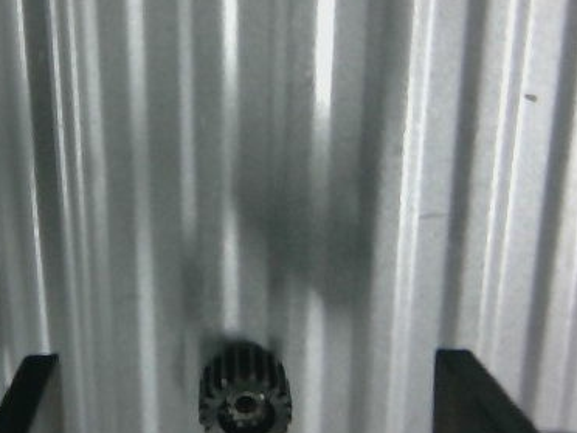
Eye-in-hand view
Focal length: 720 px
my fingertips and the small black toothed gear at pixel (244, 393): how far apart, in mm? 6 millimeters
